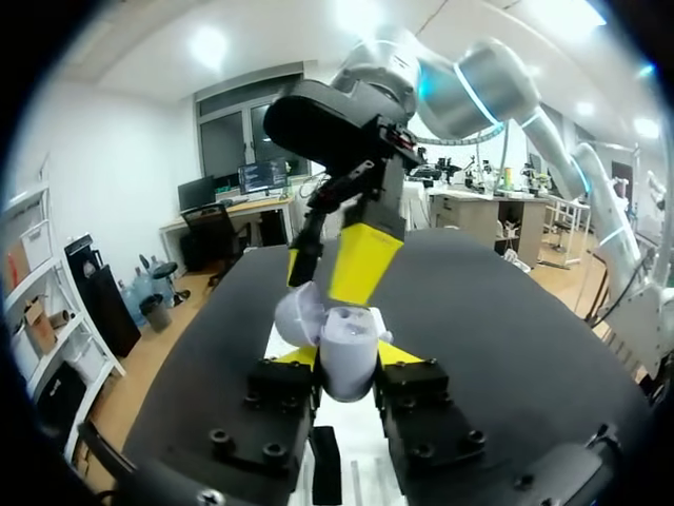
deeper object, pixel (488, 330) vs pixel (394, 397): pixel (488, 330)
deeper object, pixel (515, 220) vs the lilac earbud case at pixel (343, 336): pixel (515, 220)
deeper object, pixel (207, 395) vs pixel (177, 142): pixel (177, 142)
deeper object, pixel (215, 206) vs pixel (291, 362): pixel (215, 206)
